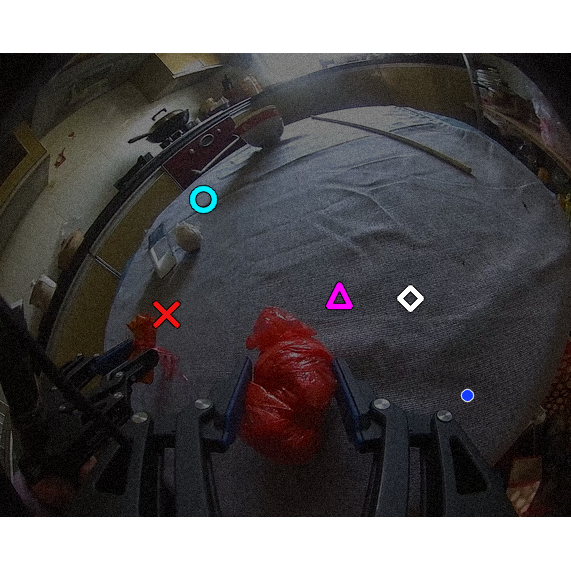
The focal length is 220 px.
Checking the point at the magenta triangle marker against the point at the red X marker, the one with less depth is the point at the magenta triangle marker.
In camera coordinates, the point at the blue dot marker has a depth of 8.6 cm.
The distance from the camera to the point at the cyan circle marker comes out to 42.9 cm.
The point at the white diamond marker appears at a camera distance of 13.2 cm.
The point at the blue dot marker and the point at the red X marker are 31.8 cm apart.
